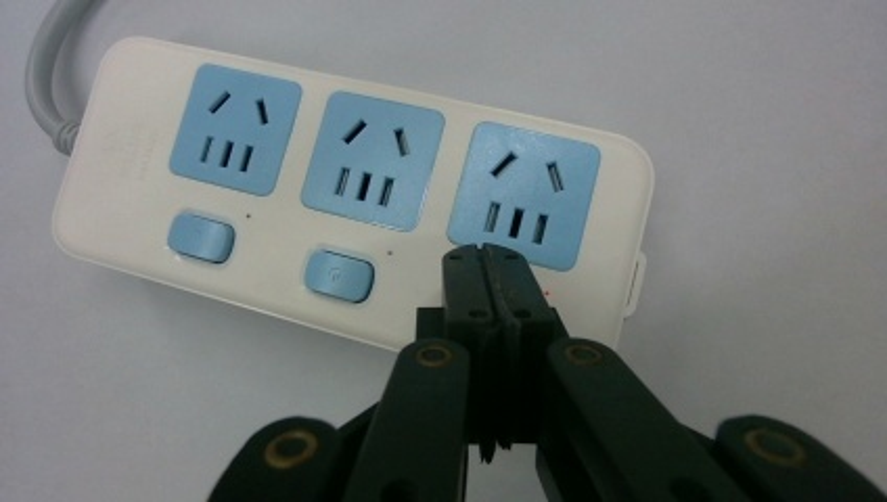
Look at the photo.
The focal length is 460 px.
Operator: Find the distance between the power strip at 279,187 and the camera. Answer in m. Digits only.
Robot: 0.128
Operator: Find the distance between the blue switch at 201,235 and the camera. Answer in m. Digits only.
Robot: 0.127
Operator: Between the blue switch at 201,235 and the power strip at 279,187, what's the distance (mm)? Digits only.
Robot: 26
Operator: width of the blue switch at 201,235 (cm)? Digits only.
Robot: 1.2
